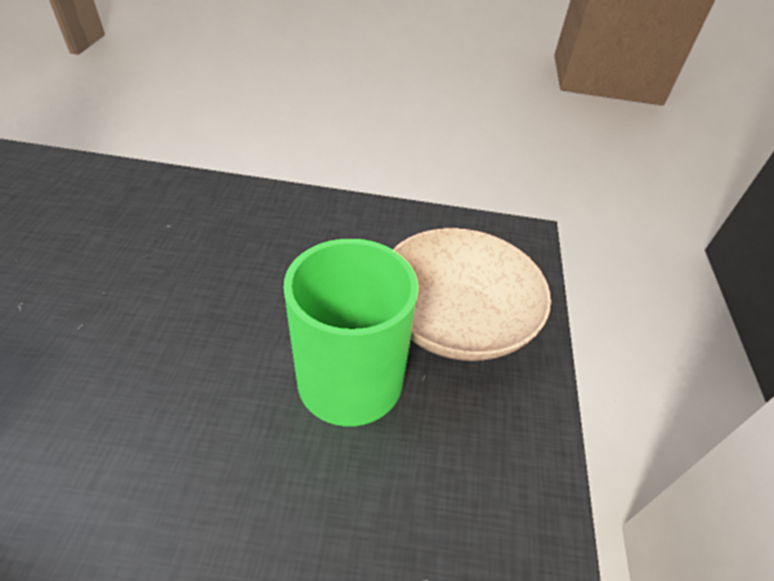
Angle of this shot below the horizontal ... 47 degrees
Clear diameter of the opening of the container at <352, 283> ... 0.06 meters
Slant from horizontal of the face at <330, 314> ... 89 degrees
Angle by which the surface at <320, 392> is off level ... 89 degrees
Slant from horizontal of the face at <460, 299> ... 0 degrees
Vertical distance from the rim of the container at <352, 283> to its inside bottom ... 0.07 meters
